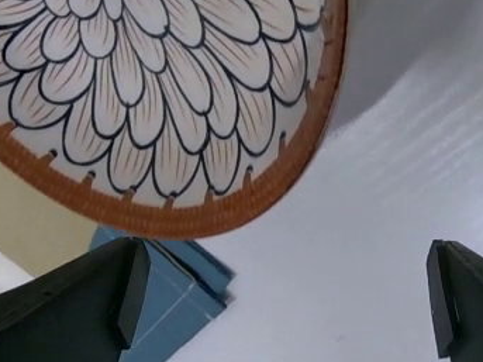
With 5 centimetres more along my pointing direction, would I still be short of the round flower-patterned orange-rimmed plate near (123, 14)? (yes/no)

Yes.

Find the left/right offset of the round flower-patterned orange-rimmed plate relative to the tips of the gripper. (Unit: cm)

6.3 left

